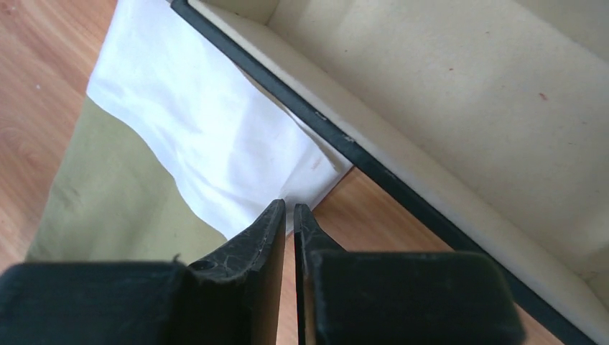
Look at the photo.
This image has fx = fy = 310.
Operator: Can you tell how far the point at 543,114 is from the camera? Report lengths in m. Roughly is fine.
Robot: 0.10 meters.
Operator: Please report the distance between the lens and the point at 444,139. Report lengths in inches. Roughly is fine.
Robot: 5 inches.
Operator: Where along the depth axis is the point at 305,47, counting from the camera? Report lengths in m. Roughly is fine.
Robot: 0.13 meters.
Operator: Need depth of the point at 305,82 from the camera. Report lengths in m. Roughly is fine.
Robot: 0.09 meters.
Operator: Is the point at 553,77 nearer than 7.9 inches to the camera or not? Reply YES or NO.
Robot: YES.
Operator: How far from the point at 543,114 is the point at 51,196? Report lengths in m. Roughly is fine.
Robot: 0.29 meters.
